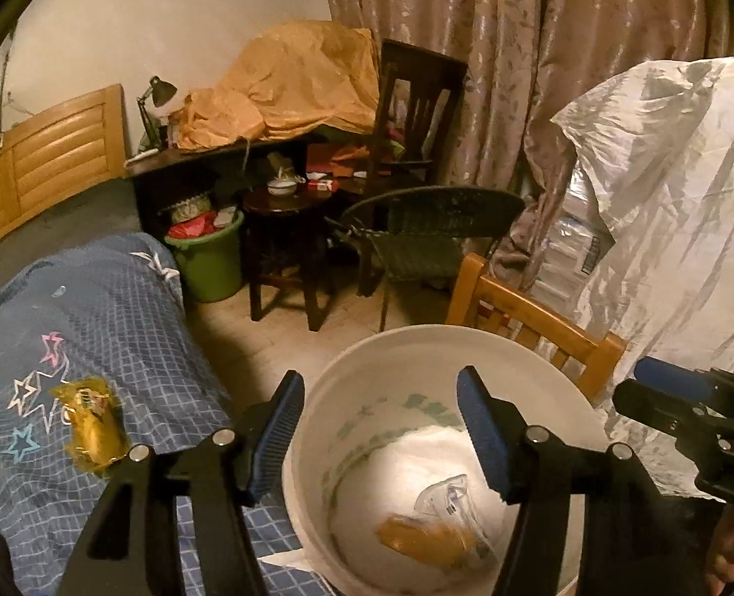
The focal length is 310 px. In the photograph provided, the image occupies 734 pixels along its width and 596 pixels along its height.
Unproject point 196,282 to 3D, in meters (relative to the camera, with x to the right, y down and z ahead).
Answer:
(-0.677, -0.064, 1.090)

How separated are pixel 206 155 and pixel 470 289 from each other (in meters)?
1.007

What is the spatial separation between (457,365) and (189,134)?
56.29 inches

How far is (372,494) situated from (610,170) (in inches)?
28.21

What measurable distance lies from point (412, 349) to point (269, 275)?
0.914m

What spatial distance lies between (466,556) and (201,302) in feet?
4.123

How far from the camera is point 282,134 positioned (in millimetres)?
1058

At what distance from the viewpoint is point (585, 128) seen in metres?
0.527

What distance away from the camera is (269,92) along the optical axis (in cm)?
111.1

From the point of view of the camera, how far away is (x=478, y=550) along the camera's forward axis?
225mm

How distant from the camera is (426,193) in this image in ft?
1.960

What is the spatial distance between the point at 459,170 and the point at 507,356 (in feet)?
3.113

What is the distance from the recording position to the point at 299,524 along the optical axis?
0.142m

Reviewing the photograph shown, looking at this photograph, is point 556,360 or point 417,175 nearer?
point 556,360

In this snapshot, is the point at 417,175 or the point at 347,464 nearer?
the point at 347,464

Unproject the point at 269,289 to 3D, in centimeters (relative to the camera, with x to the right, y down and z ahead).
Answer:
(-41.4, -3.7, 125.5)

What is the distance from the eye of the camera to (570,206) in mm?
584

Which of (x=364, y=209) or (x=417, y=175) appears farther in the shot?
(x=417, y=175)

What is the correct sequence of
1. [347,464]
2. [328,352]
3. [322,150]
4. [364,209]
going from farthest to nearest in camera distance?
[322,150], [328,352], [364,209], [347,464]

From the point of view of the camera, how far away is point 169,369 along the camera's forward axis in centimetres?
26.5

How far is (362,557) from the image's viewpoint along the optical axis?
251 millimetres

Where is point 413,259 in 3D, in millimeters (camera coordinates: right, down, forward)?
(144, -120, 938)

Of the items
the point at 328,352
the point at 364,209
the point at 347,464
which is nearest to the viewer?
the point at 347,464
